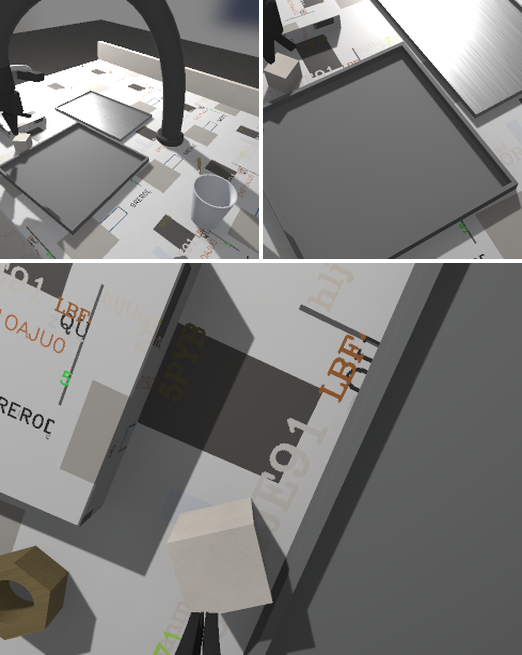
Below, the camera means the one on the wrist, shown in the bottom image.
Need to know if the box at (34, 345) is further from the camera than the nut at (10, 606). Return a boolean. false
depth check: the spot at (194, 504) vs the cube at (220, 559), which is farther spot at (194, 504)
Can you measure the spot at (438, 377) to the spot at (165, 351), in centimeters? 12.9
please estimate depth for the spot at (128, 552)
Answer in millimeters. 194
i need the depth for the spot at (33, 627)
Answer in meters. 0.178
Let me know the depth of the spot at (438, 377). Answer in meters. 0.183
